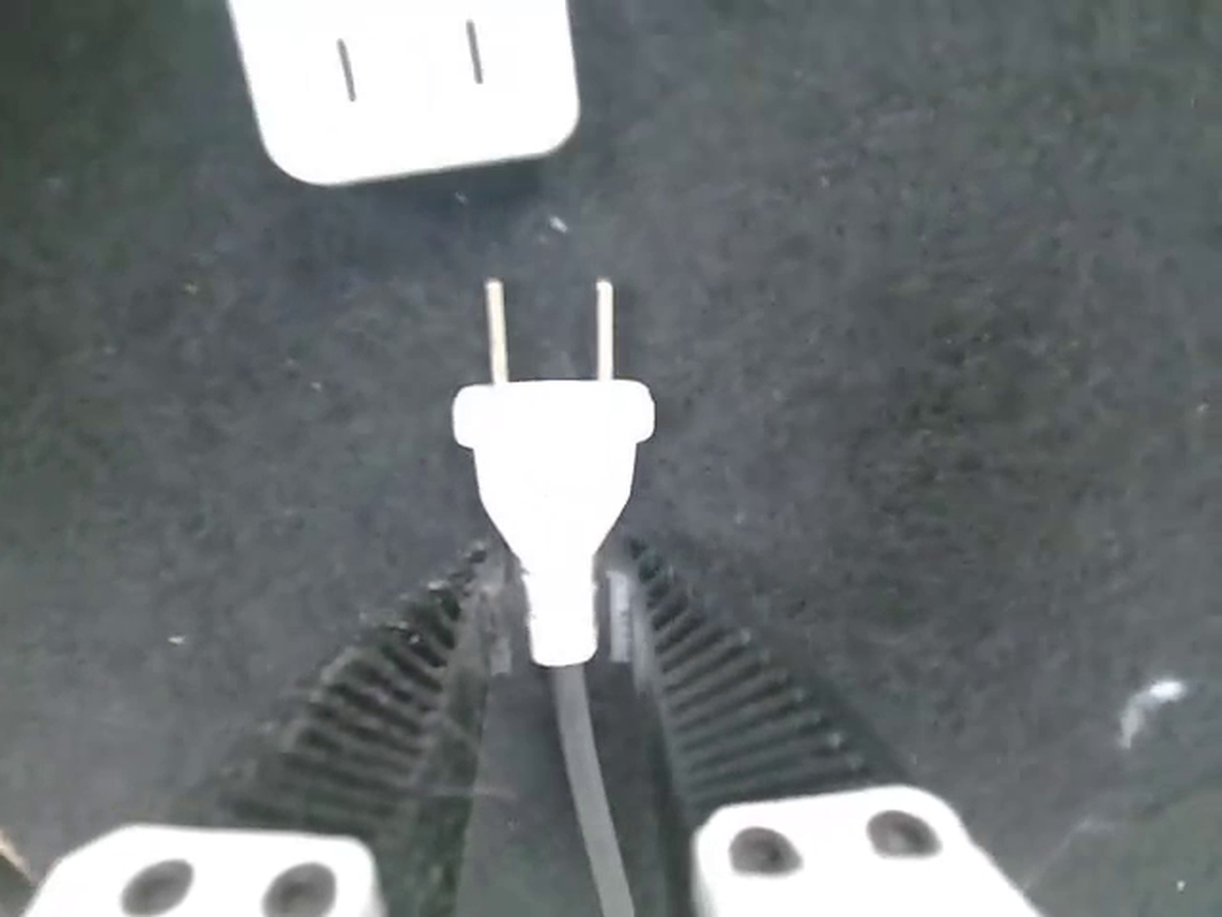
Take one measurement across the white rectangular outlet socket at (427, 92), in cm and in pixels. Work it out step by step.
Real size ≈ 3.2 cm
Edges: (251, 92), (577, 92)
Size in pixels = 577 − 251 = 326 px
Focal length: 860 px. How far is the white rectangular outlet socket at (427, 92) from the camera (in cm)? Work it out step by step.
Depth = focal length × real size / size in pixels = 860 × 3.2 / 326 = 8.4 cm
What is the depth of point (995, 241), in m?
0.117
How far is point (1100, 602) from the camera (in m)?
0.139
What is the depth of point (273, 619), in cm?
12.1
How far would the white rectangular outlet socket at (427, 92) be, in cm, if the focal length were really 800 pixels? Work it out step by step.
Depth = focal length × real size / size in pixels = 800 × 3.2 / 326 = 7.9 cm
